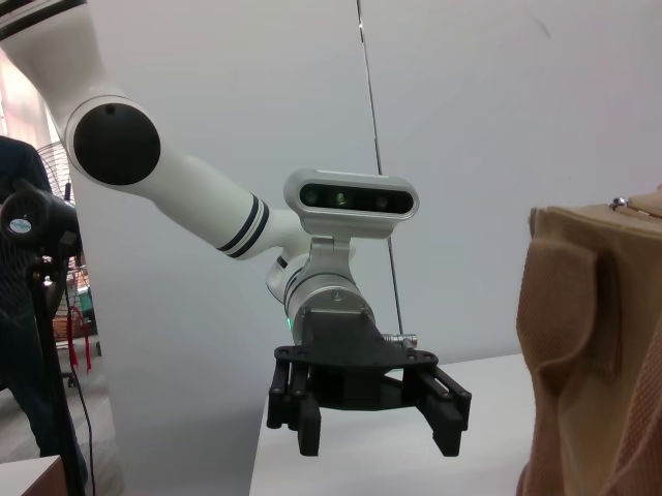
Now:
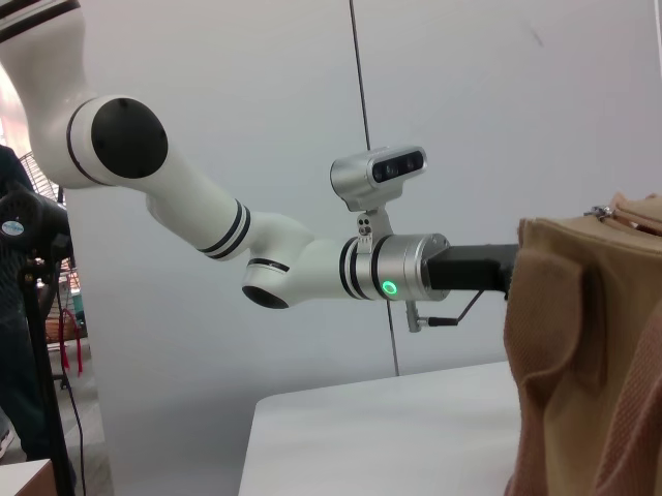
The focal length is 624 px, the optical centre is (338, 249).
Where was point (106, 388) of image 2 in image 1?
[116, 385]
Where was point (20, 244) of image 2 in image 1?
[27, 242]
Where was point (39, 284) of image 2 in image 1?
[47, 282]
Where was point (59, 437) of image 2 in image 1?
[69, 434]
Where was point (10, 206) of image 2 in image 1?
[18, 204]
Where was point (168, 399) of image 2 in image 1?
[178, 396]
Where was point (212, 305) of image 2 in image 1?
[221, 302]
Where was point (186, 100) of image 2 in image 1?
[194, 98]
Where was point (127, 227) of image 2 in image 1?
[136, 225]
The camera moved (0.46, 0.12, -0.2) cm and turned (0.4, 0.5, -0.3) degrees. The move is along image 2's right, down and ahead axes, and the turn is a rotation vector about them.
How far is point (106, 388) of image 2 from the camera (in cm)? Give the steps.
Match in image 1: (116, 385)
Lens distortion: small
Without the rotation = (116, 385) rotated by (-0.4, -0.5, 0.3) degrees = (109, 389)
Shift in x = 109 - 106 = 3 px, too small to triangulate
Estimated depth ≈ 81.5 cm
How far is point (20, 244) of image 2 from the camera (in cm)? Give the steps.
Match in image 1: (27, 242)
Lens distortion: small
Without the rotation = (27, 242) rotated by (-0.4, -0.5, 0.3) degrees = (20, 245)
Shift in y = 245 - 244 = 1 px, too small to triangulate
Estimated depth ≈ 148.6 cm
